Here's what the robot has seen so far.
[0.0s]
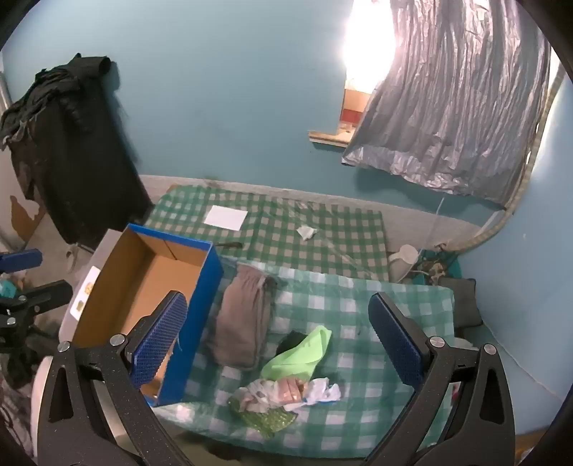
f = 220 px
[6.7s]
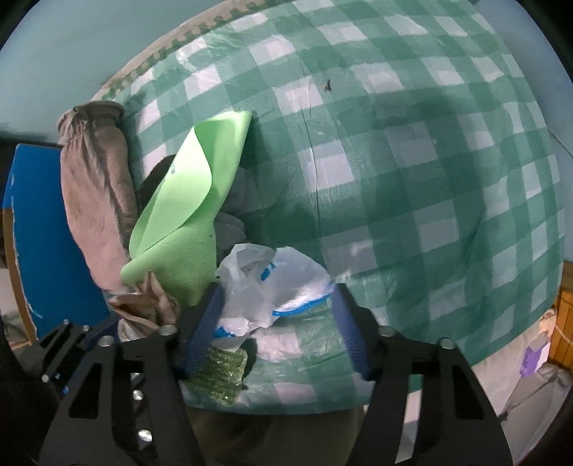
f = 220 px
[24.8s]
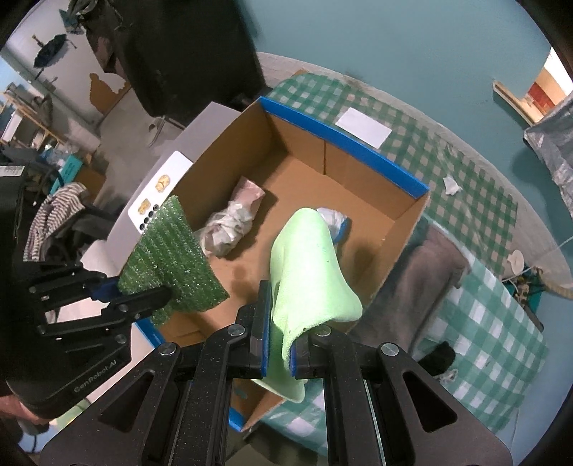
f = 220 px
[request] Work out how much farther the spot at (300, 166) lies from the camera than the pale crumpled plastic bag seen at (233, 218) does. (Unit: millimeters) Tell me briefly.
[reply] Approximately 45 mm.
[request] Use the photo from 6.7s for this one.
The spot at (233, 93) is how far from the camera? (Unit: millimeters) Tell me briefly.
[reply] 152 mm.
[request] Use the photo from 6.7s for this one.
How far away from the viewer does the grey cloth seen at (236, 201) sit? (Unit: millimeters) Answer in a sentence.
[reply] I'd say 156 mm.
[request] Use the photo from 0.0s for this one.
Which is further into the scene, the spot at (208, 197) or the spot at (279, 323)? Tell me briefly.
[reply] The spot at (208, 197), by depth.
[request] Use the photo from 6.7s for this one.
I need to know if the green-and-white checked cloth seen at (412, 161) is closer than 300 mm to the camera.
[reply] Yes
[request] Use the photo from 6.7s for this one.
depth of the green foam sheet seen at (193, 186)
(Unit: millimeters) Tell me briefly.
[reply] Estimated at 109 mm.
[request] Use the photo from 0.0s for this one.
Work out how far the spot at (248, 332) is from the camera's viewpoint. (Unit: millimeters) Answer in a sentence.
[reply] I'd say 370 mm.
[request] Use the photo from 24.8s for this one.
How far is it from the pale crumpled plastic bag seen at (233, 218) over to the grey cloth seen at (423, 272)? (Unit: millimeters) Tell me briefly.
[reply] Roughly 244 mm in a straight line.
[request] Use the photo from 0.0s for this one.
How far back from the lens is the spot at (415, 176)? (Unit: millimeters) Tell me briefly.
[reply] About 733 mm from the camera.
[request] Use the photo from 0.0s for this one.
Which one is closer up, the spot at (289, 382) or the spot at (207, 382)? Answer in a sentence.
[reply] That's the spot at (289, 382).
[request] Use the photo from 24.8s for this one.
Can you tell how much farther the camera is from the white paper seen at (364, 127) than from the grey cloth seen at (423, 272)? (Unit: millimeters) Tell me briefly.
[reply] 496 mm more distance.
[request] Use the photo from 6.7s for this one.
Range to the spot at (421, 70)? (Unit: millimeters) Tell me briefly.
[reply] About 114 mm.
